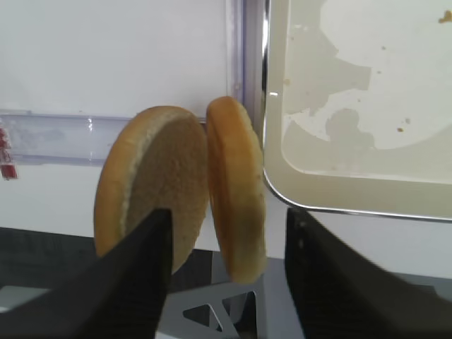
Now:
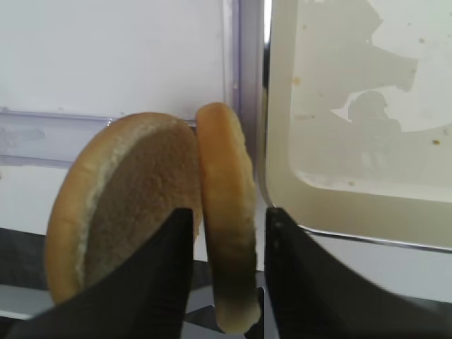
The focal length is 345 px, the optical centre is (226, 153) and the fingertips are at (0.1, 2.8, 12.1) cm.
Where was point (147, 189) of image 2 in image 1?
[168, 168]
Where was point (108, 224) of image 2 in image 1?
[141, 192]
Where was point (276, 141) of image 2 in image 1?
[271, 134]
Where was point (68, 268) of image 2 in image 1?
[114, 222]
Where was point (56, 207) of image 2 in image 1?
[104, 172]
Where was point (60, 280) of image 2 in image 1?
[107, 232]
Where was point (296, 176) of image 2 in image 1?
[288, 164]
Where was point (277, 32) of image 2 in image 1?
[272, 42]
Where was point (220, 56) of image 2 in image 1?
[223, 62]
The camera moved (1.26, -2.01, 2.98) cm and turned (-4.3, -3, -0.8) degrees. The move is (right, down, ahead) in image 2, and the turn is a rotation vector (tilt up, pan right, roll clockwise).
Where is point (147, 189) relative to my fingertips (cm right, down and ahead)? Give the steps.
Same point in image 1: (168, 168)
Lens distortion: small
Corrected for the turn = (168, 168) rotated by (4.3, 3, 0.8) degrees = (186, 141)
Shift in y = 141 - 189 = -48 px
Pixels from centre = 141 - 153 = -12 px
Depth = (focal length * move down - pixels from centre * move ahead) / shift = (345 * (-2.01) - (-12) * 2.98) / (-48) = (-693.45 - (-35.76)) / (-48) = -657.69 / (-48) = 13.7 cm
Right of the camera = (x - centre x) * depth / focal length = (147 - 226) * 13.7 / 345 = -3.1 cm
Down from the camera = (y - centre y) * depth / focal length = (189 - 153) * 13.7 / 345 = 1.4 cm
From the fingertips = (right, down, depth) - fingertips = (-3.1, 1.4, 13.7) - (0.1, 2.8, 12.1) = (-3.2, -1.4, 1.6) cm
Between the fingers? no
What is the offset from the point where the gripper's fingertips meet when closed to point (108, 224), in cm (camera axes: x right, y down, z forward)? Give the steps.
Same point in image 1: (141, 192)
Lens distortion: small
Corrected for the turn = (141, 192) rotated by (4.3, 3, 0.8) degrees = (160, 165)
Shift in y = 165 - 224 = -59 px
Pixels from centre = 165 - 153 = 12 px
Depth = (focal length * move down - pixels from centre * move ahead) / shift = (345 * (-2.01) - 12 * 2.98) / (-59) = (-693.45 - 35.76) / (-59) = -729.21 / (-59) = 12.4 cm
Right of the camera = (x - centre x) * depth / focal length = (108 - 226) * 12.4 / 345 = -4.2 cm
Down from the camera = (y - centre y) * depth / focal length = (224 - 153) * 12.4 / 345 = 2.6 cm
From the fingertips = (right, down, depth) - fingertips = (-4.2, 2.6, 12.4) - (0.1, 2.8, 12.1) = (-4.3, -0.2, 0.3) cm
Between the fingers? maybe
